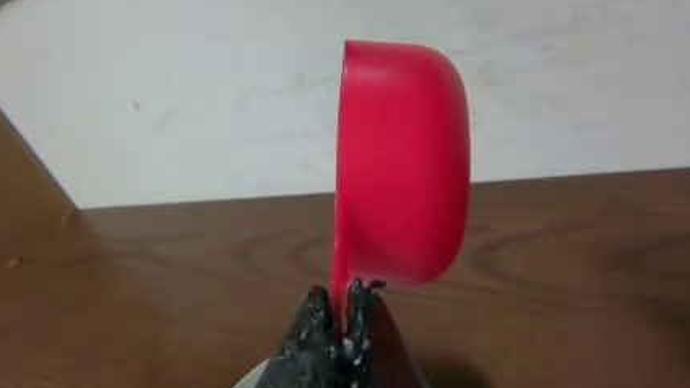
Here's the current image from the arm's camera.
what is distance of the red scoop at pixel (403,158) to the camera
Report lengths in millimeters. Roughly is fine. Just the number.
93
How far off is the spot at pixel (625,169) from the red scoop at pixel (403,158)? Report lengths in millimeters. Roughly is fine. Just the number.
433
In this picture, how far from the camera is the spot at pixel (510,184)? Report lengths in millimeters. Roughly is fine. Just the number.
513
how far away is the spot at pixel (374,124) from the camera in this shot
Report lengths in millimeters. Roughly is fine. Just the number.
94
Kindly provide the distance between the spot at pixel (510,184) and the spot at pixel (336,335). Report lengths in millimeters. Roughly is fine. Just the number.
457
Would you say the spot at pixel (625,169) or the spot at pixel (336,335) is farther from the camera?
spot at pixel (625,169)
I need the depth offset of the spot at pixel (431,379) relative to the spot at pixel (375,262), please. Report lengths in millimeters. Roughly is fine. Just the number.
278
